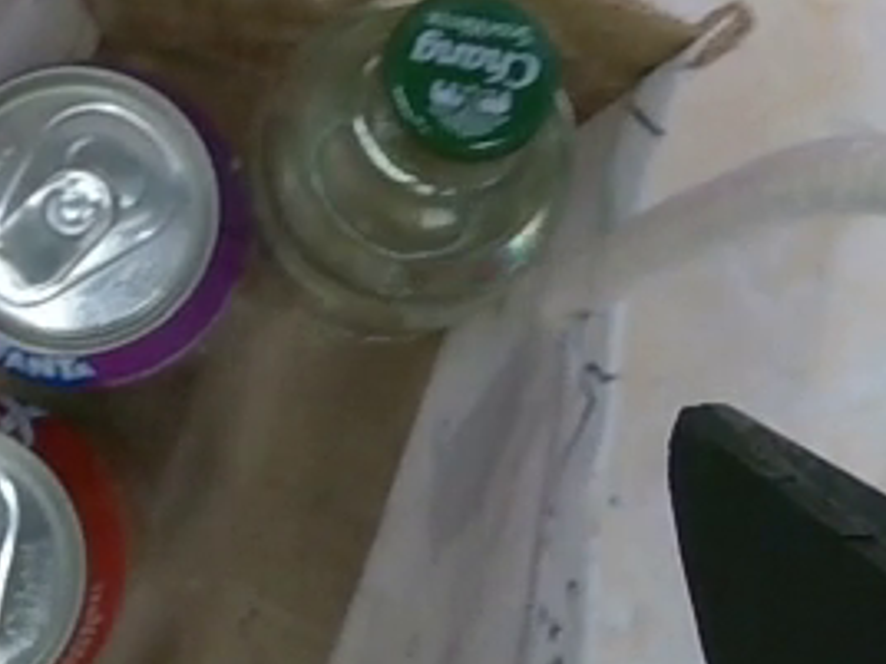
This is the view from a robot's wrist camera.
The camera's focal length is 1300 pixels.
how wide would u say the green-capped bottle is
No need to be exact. 0.06 m
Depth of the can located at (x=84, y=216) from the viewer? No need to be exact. 0.24 m
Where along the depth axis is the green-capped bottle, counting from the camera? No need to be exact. 0.19 m
